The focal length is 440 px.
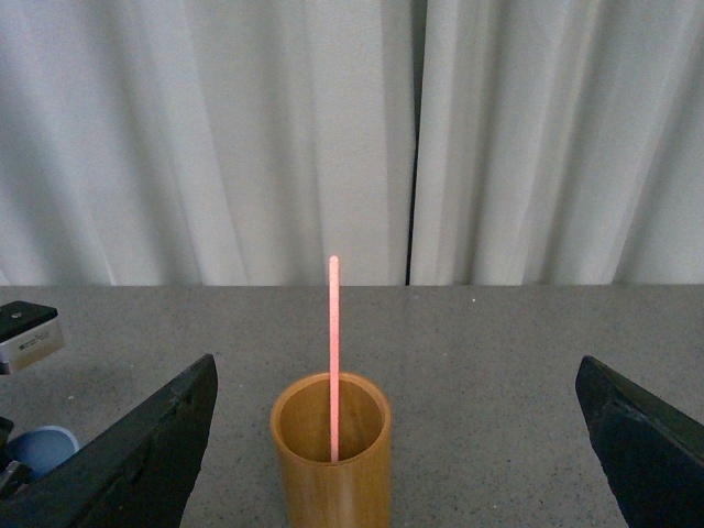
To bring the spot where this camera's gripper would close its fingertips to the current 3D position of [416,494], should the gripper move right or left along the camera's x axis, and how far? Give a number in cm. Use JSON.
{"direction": "right", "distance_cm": 4.7}

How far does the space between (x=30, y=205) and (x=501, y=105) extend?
0.676 meters

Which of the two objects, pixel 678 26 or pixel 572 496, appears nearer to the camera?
pixel 572 496

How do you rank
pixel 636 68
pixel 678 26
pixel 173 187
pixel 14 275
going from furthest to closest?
pixel 14 275
pixel 173 187
pixel 636 68
pixel 678 26

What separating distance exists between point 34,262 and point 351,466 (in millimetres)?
668

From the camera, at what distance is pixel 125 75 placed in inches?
21.20

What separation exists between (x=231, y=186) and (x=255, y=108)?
10.7 centimetres

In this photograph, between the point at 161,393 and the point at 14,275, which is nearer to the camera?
the point at 161,393

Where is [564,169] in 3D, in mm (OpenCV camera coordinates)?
(294, -138, 604)

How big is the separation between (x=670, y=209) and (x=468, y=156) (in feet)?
0.998

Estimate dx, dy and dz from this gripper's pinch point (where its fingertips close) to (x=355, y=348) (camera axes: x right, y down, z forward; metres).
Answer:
(-0.004, 0.075, 0.446)

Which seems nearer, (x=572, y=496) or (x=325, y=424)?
(x=325, y=424)

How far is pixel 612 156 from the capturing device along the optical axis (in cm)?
57.1

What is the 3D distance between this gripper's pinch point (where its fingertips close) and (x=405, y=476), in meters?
0.333

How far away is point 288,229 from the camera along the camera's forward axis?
647 millimetres

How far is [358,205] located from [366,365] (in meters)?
0.217

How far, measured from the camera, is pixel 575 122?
0.569 meters

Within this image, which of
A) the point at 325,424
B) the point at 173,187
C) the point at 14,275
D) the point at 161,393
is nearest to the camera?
the point at 161,393

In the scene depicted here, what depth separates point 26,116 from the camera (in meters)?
0.576

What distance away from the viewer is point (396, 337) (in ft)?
1.844

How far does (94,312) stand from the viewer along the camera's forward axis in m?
0.631

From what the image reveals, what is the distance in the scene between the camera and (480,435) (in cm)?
42.6

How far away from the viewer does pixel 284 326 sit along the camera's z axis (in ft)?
1.932

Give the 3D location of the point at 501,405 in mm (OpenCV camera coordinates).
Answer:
(156, 142, 458)

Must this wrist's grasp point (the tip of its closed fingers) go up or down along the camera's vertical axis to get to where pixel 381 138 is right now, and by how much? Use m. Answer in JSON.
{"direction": "up", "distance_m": 0.186}

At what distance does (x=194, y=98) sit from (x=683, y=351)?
0.663 meters

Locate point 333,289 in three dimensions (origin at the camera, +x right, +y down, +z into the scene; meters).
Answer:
(-0.013, 0.014, 0.314)
